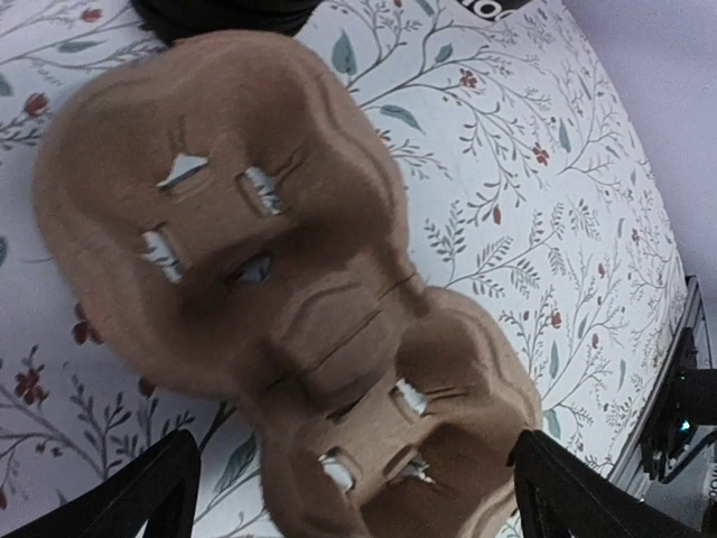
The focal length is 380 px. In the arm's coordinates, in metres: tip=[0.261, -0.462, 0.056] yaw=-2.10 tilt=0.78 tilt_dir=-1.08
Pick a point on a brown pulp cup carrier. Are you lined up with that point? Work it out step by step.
Brown pulp cup carrier: pixel (220, 196)
Spot straight below the gripper: (295, 420)
Gap right in the image ≈ -0.033 m
Gap up in the image ≈ 0.085 m
Image right, in the arm's axes = (cos(yaw), sin(yaw)) = (cos(-2.10), sin(-2.10)) = (-0.505, -0.863)
Image up, in the arm's axes = (-sin(yaw), cos(yaw)) = (0.863, -0.505)
Move = gap right × image right + gap up × image up = -0.033 × (-0.505, -0.863) + 0.085 × (0.863, -0.505) = (0.090, -0.014) m
New position = tip + move = (0.261, -0.462) + (0.090, -0.014) = (0.351, -0.476) m
Length of the move = √(0.090² + (-0.014)²) = 0.091 m
Lined up (within 0.02 m)? 0.091 ≥ 0.02, so no
